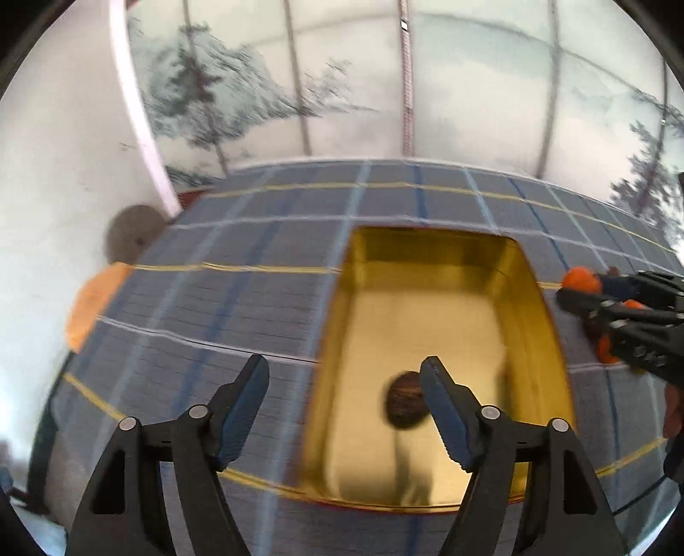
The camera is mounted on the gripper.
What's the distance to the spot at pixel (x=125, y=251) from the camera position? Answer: Close to 106.7 cm.
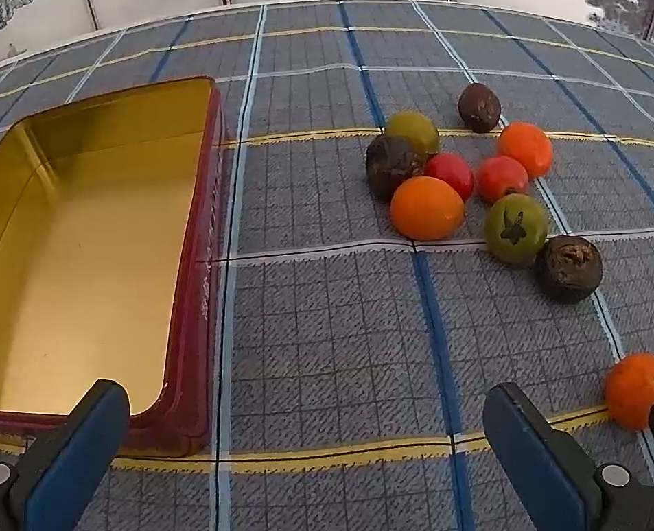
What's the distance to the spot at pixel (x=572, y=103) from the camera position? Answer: Close to 33.4 cm.
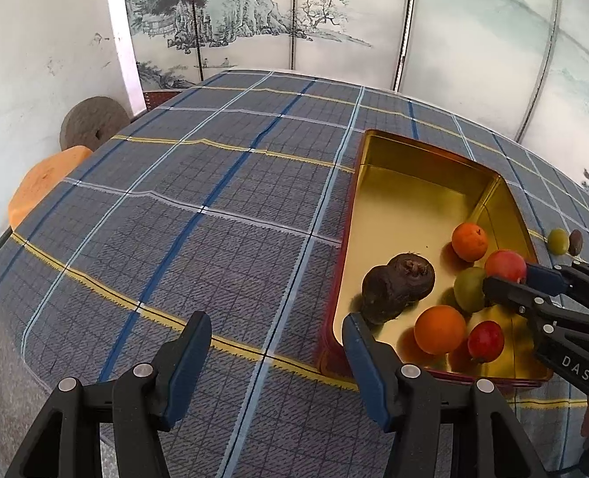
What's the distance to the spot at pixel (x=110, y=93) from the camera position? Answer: Close to 116.1 cm.
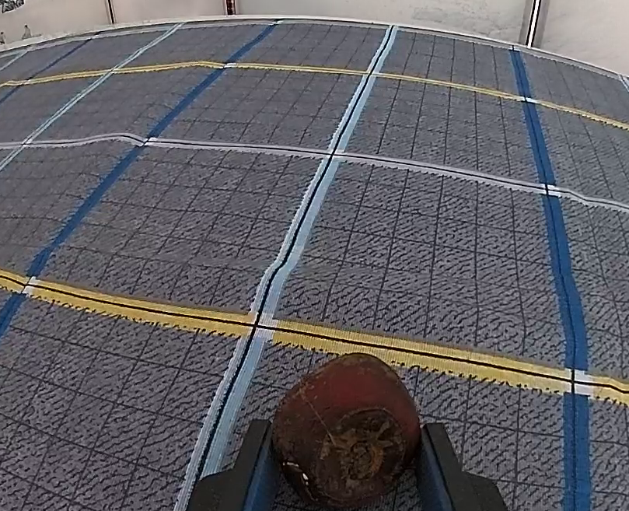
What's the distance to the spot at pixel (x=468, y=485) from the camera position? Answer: Close to 8.2 cm.
